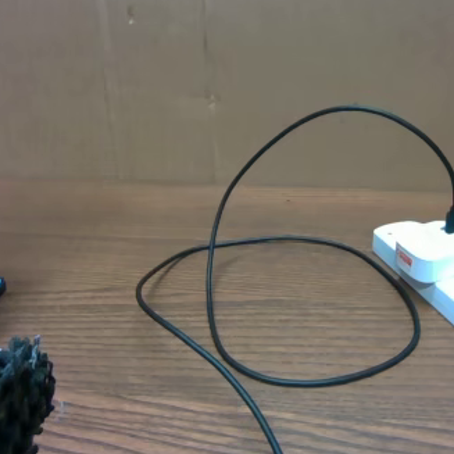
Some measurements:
I need to line up with the white power strip seen at x=431, y=256. How far sideways?
A. left: 127 mm
B. right: 127 mm
Answer: B
What is the depth value of the white power strip seen at x=431, y=256?
A. 1815 mm
B. 827 mm
C. 377 mm
D. 3982 mm
Answer: C
